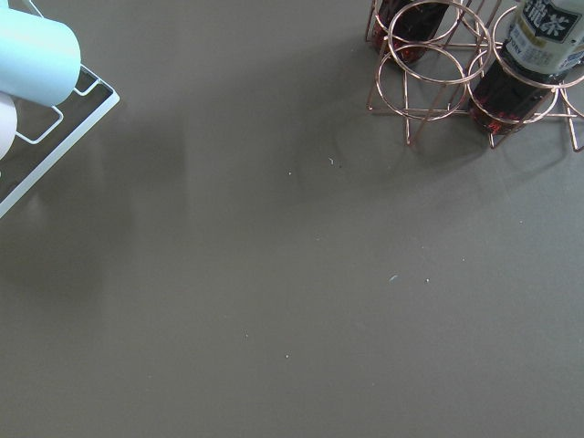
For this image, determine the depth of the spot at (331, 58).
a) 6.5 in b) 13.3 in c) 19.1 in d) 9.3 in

c

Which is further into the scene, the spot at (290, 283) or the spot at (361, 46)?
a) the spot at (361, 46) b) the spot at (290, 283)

a

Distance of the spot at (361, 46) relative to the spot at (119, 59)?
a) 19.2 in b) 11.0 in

b

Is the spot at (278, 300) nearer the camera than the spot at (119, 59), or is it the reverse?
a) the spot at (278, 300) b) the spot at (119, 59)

a

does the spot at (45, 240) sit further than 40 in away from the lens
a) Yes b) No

b

